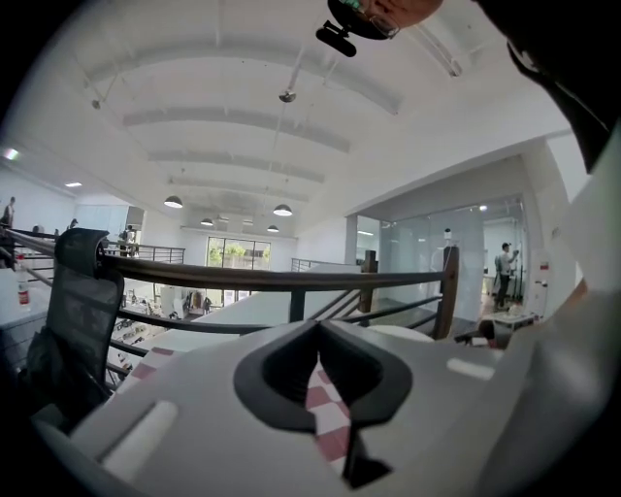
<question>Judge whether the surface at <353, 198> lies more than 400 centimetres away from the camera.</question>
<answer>no</answer>
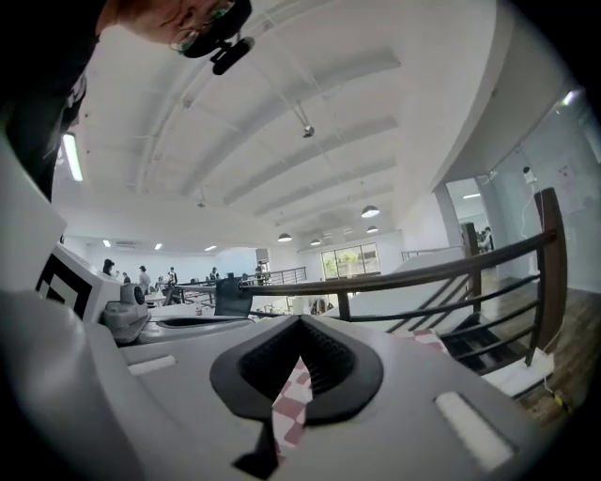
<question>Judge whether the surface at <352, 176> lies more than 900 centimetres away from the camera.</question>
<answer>no</answer>
